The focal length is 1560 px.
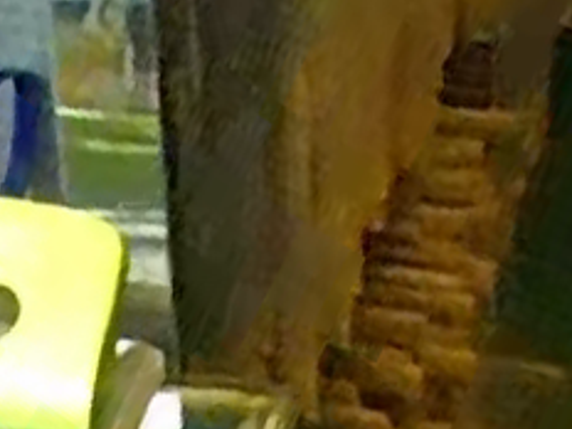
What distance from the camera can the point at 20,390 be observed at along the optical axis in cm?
46.9

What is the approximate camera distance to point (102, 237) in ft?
1.576

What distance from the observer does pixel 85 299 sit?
476 millimetres

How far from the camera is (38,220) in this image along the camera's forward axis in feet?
1.592

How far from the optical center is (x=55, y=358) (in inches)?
18.56

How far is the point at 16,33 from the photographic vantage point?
596mm

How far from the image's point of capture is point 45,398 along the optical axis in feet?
1.532

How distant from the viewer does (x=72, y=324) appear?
1.556 feet

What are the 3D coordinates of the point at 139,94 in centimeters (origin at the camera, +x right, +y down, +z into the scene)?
(-4.8, -3.9, 51.7)

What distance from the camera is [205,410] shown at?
0.550 m
